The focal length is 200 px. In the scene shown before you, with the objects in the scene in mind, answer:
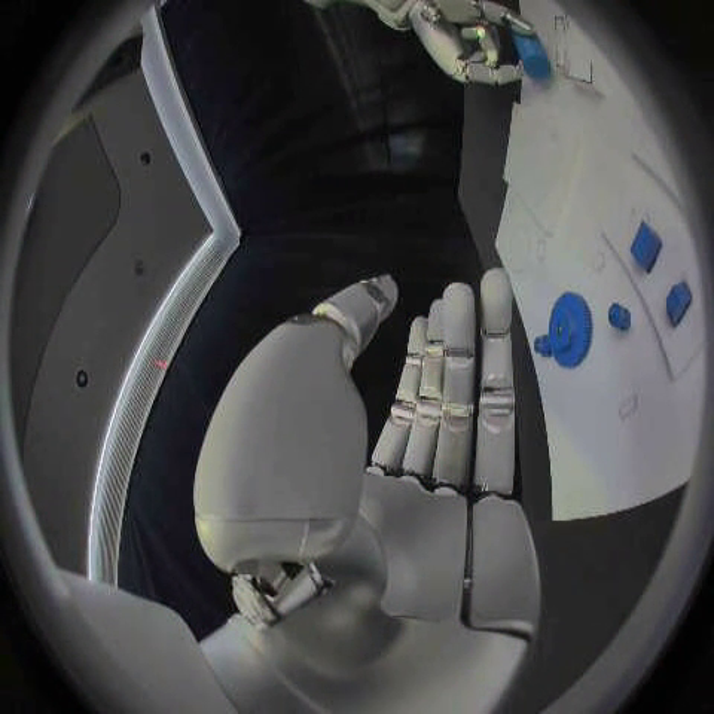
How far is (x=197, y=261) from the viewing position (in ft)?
4.00

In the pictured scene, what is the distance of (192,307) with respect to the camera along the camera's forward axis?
45.68 inches

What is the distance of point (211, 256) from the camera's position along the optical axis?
4.294ft

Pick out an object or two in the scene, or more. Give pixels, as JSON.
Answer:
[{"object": "blue gear", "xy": [570, 323]}]

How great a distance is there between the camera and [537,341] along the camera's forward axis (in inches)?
7.02

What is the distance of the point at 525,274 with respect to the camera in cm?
22.5

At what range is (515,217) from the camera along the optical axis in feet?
0.76
